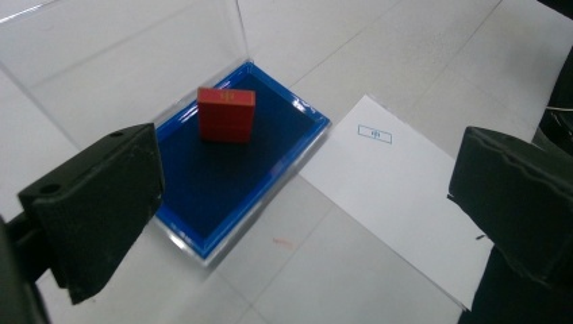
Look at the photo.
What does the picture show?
Dark gripper fingers frame a red block on a blue pad in a clear case, next to a white sheet of paper with a small blue mark.
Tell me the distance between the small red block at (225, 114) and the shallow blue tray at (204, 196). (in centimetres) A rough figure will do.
5 cm
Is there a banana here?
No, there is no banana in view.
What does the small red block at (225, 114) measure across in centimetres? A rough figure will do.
3 cm
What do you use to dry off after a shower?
A towel
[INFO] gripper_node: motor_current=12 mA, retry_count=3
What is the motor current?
12 mA
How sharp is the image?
Slightly soft and grainy
